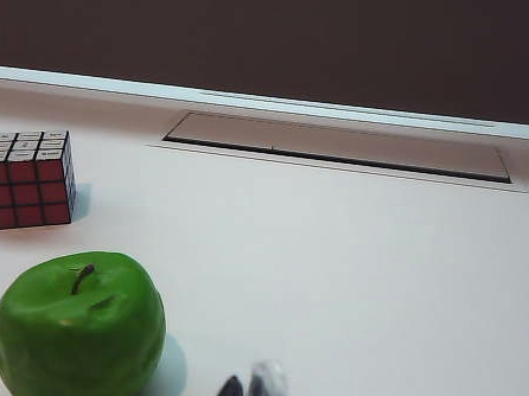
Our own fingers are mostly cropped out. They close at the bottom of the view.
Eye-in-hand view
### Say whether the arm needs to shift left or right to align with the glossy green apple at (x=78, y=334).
left

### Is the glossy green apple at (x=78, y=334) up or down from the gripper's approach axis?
down

